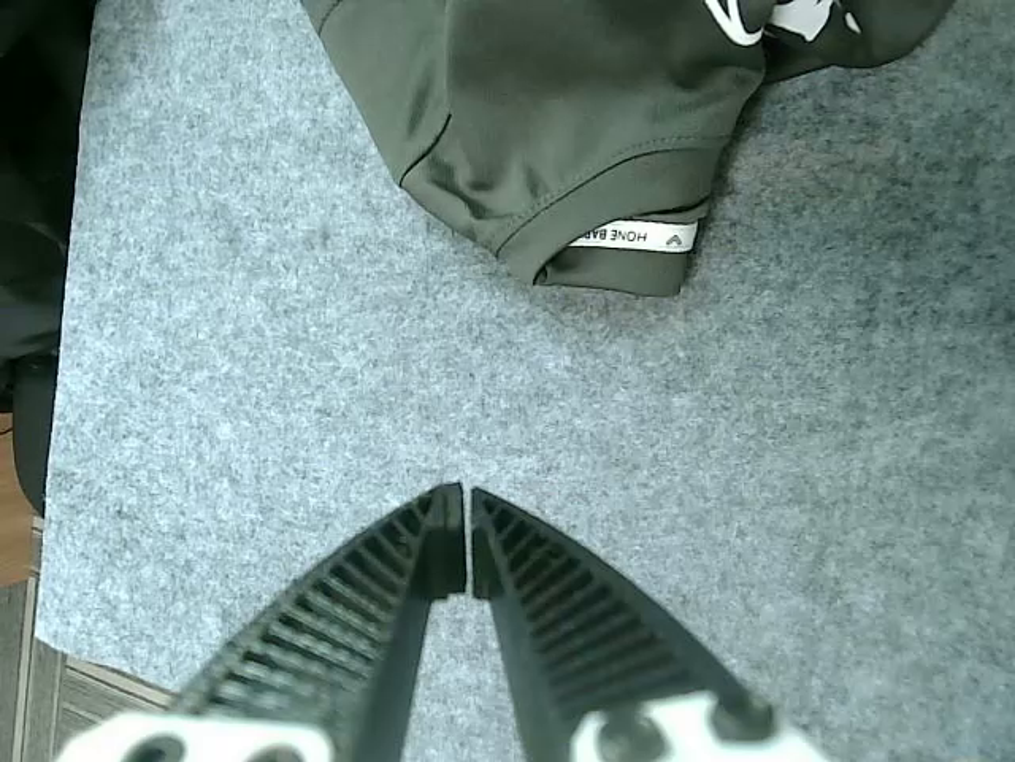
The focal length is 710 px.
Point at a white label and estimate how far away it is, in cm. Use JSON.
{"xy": [625, 234], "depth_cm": 25.1}
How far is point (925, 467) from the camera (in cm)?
24.8
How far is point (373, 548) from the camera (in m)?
0.116
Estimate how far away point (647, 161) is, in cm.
24.5
